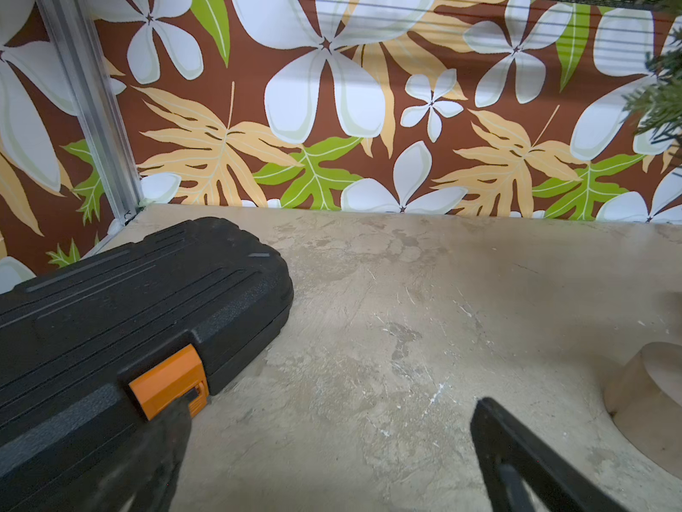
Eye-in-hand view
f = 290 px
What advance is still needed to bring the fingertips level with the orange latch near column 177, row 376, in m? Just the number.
0.061
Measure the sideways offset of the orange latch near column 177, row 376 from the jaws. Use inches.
3.7 to the left
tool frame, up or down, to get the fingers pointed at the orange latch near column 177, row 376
down
